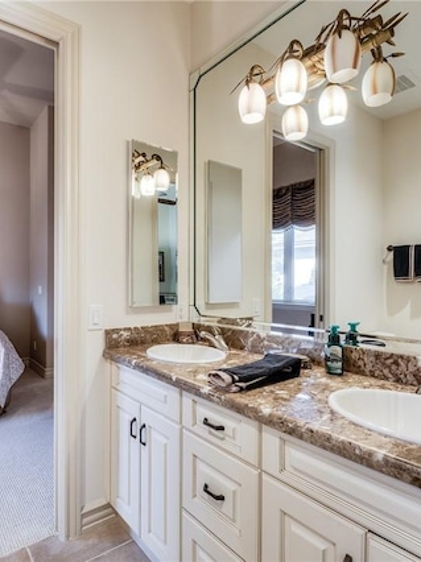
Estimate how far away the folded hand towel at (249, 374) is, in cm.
121.8
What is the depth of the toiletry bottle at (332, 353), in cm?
135.9
